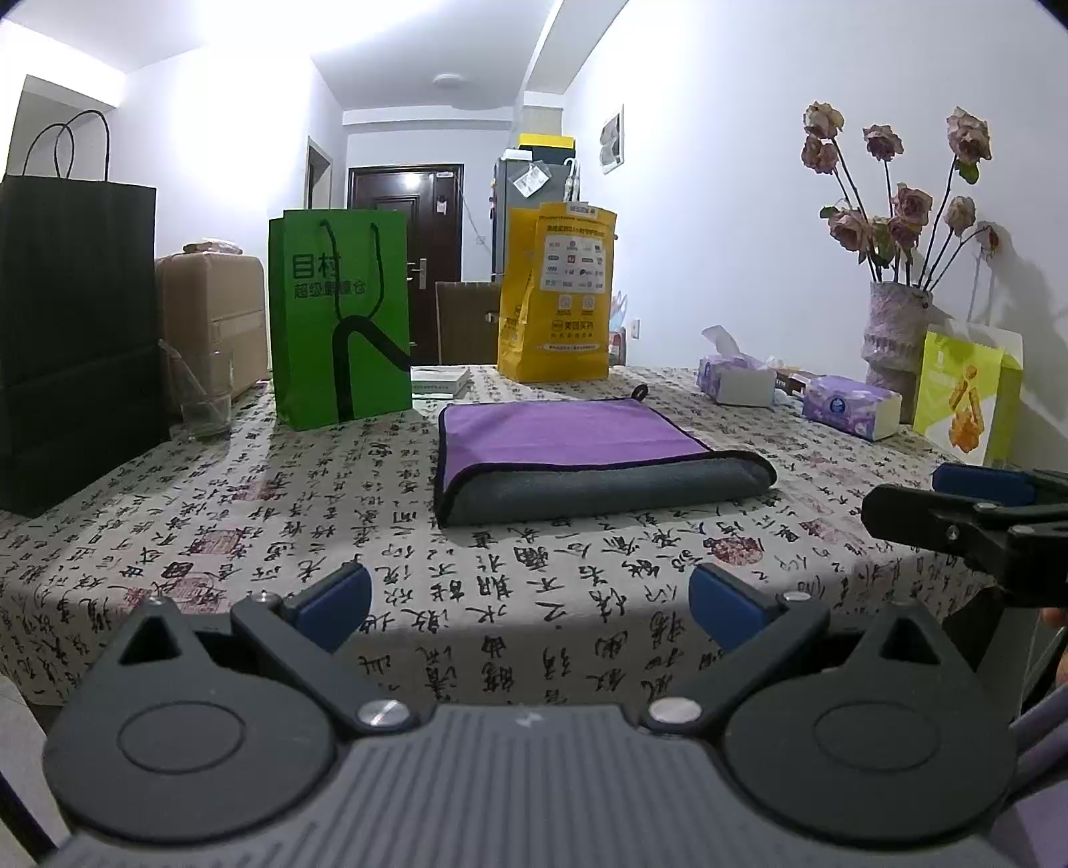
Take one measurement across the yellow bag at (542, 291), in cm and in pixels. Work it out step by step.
Physical size ~ 19.5 cm
Edge pixels: (502, 290), (611, 295)
Size in the image = sqrt((611 - 502)**2 + (295 - 290)**2) = 109 px
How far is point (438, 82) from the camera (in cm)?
345.5
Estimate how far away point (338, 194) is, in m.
4.257
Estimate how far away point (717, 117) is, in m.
1.339
